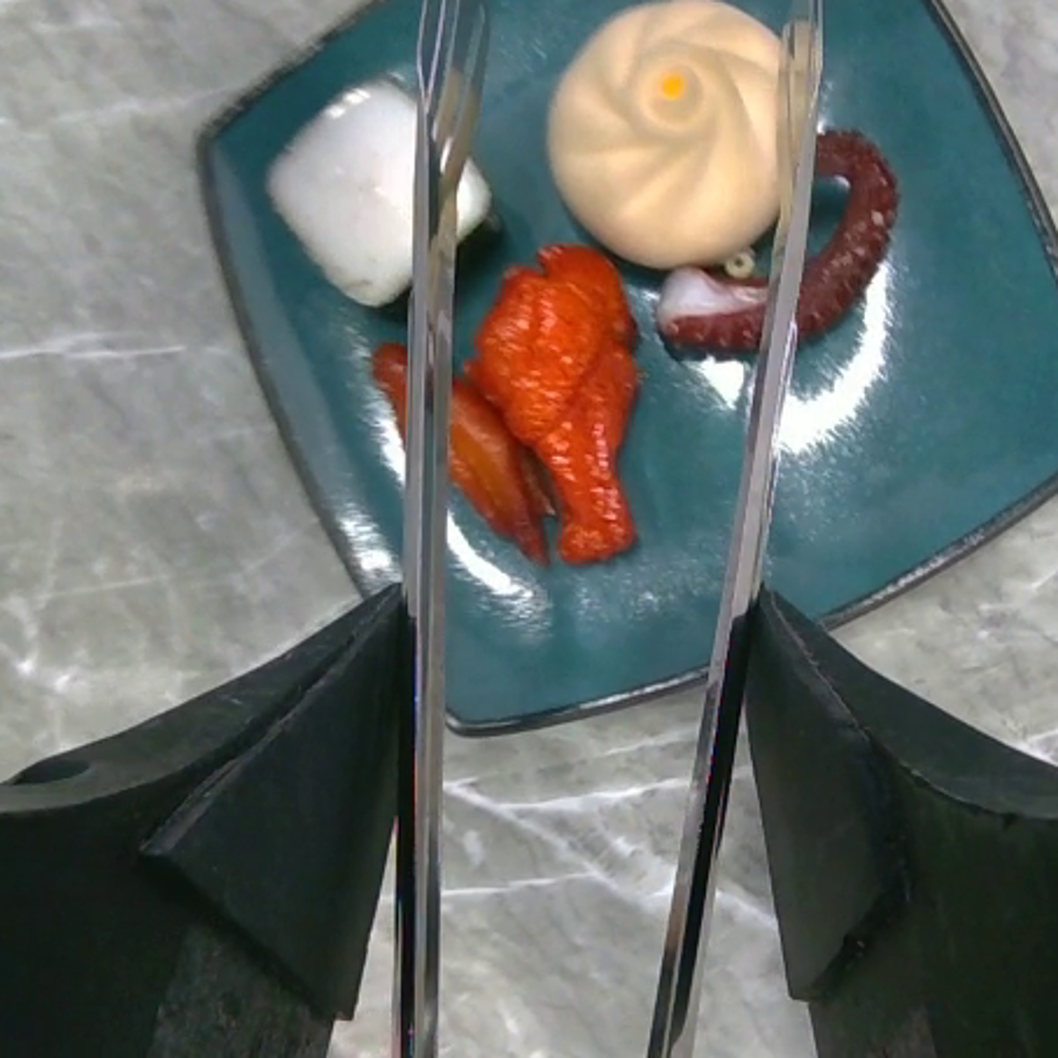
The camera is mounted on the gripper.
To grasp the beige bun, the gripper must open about 2.0 inches.
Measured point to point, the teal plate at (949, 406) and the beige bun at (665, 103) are 3.6 inches apart.
